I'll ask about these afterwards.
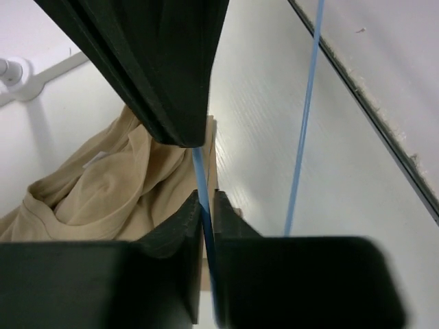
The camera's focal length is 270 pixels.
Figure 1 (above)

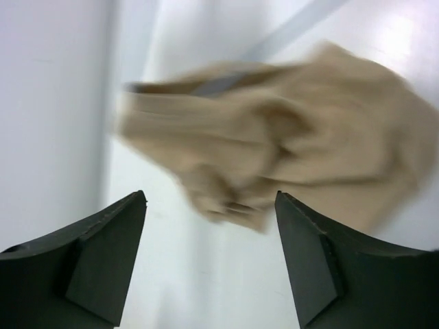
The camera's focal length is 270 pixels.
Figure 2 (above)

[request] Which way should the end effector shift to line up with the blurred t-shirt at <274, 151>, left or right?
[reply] Right for the blurred t-shirt at <274, 151>.
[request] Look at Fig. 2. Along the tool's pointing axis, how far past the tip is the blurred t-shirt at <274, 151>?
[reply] 12.2 centimetres in the pointing direction.
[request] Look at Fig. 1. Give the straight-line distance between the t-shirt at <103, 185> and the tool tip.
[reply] Estimated at 18.2 centimetres.
